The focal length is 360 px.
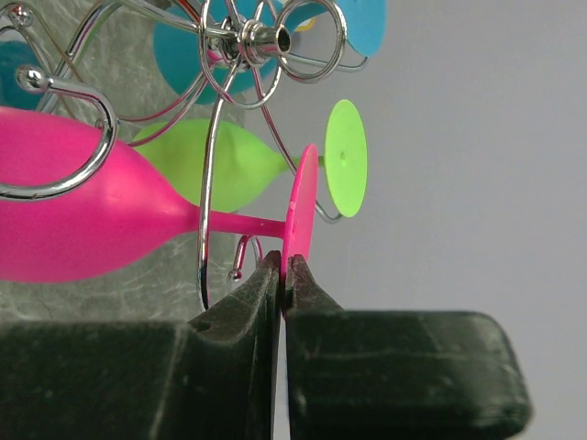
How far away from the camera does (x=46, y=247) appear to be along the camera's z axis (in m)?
0.14

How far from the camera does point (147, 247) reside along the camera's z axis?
0.16m

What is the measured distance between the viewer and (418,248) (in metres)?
0.51

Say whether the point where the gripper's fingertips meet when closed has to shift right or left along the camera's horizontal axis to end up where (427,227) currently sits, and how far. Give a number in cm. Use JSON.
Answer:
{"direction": "right", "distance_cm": 18.2}

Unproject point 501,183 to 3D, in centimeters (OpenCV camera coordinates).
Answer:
(25.6, -4.3, 45.7)

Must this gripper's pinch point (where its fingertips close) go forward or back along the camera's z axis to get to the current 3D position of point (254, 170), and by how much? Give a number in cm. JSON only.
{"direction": "forward", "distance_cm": 11.0}

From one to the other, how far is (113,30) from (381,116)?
0.37 metres

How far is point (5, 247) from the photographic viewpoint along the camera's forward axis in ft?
0.44

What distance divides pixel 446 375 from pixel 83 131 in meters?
0.17

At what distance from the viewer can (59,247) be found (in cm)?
13.9

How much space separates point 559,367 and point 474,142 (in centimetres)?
29.4

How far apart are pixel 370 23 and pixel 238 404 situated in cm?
24.3

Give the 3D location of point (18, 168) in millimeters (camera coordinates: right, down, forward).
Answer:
(-102, -18, 129)

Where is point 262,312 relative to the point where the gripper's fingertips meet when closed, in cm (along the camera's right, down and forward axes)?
(-0.6, 0.7, -5.9)

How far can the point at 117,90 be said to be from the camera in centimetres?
44.3

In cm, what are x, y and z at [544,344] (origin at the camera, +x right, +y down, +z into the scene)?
(29.8, 15.5, 43.6)

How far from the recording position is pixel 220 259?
25.79 inches

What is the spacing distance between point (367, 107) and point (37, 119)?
0.47m

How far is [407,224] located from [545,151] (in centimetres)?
18.9

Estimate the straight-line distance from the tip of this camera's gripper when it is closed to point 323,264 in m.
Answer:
0.45

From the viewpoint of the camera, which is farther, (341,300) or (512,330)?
(341,300)

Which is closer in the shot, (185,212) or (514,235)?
(185,212)

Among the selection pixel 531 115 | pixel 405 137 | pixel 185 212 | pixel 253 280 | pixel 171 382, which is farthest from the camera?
pixel 405 137

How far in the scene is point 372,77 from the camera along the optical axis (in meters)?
0.54

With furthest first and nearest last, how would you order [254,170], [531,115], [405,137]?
[405,137] → [531,115] → [254,170]

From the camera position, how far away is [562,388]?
0.43 meters

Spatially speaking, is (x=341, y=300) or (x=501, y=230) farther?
(x=341, y=300)
